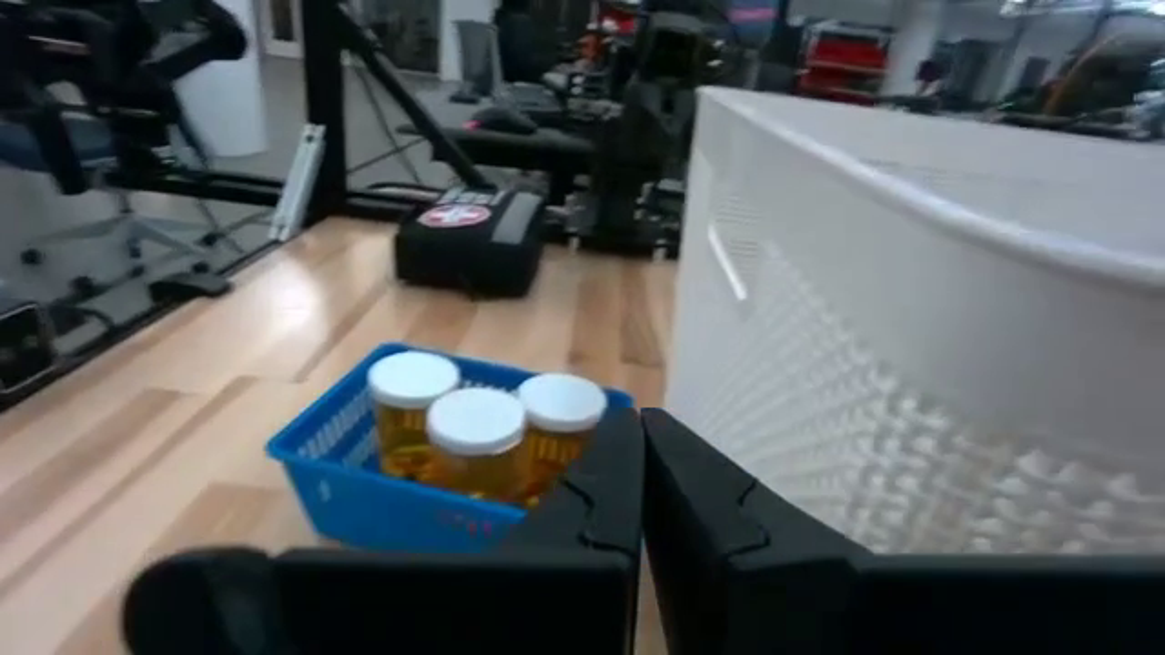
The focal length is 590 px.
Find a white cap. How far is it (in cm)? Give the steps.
Location: (414, 375)
Edge pixels: (368, 380), (457, 380)
Apparent size = 457 - 368 = 89 px
True size ≈ 4.5 cm
Distance from the camera = focal length * true size / apparent size = 590 * 4.5 / 89 = 29.8 cm
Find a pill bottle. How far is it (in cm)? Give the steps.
Location: (476, 415)
Edge pixels: (432, 444), (523, 444)
Apparent size = 523 - 432 = 91 px
True size ≈ 4.1 cm
Distance from the camera = focal length * true size / apparent size = 590 * 4.1 / 91 = 26.6 cm
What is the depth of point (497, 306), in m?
0.563
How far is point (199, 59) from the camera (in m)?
0.847
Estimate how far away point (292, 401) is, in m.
0.386
